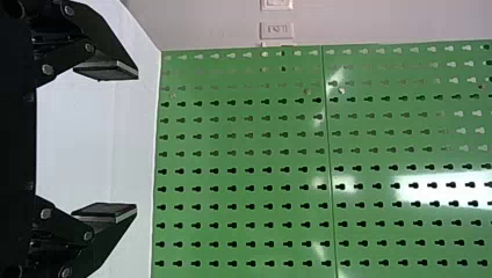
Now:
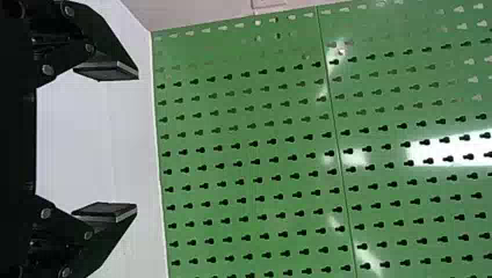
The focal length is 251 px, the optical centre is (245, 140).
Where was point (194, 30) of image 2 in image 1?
[203, 54]
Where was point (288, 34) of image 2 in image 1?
[292, 68]
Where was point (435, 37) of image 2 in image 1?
[429, 87]
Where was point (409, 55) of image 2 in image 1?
[404, 101]
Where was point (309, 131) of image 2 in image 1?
[304, 162]
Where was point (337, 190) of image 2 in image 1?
[326, 224]
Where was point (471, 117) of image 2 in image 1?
[458, 166]
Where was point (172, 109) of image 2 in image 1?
[173, 127]
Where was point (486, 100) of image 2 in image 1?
[473, 151]
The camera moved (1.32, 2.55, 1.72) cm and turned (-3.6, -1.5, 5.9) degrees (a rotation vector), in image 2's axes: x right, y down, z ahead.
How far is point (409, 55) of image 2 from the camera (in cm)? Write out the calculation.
Match in image 1: (404, 101)
Lens distortion: small
With the camera's turn undone = (404, 101) rotated by (3.6, 1.5, -5.9) degrees = (410, 67)
Disparity in y = 67 - 55 = 12 px
Pixels from centre = 67 - 140 = -73 px
Depth = (focal length · move down - pixels from centre · move ahead) / disparity = (251 · 2.55 - (-73) · 1.72) / 12 = (640.05 - (-125.56)) / 12 = 765.61 / 12 = 63.8 cm
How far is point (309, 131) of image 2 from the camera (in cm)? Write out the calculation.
Match in image 1: (304, 162)
Lens distortion: small
With the camera's turn undone = (304, 162) rotated by (3.6, 1.5, -5.9) degrees = (312, 140)
Disparity in y = 140 - 131 = 9 px, too small to triangulate
Depth ≈ 64.9 cm
